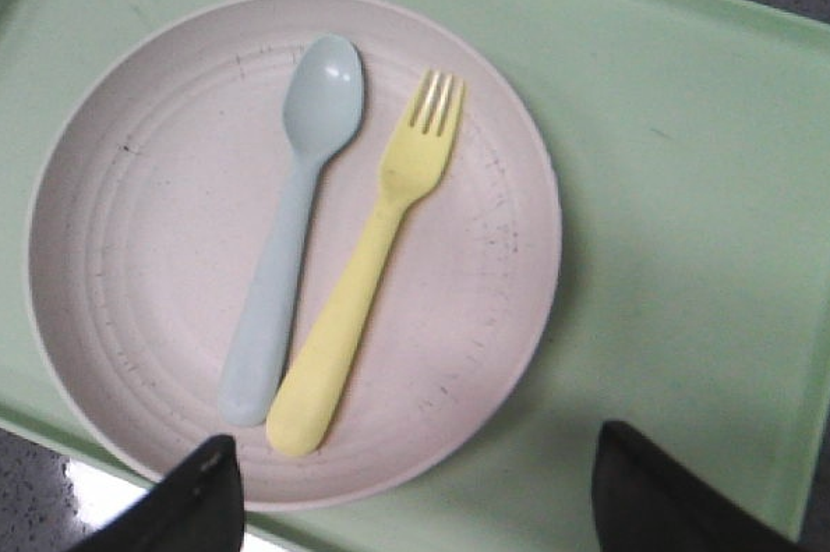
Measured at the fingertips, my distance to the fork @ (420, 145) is 189 mm.
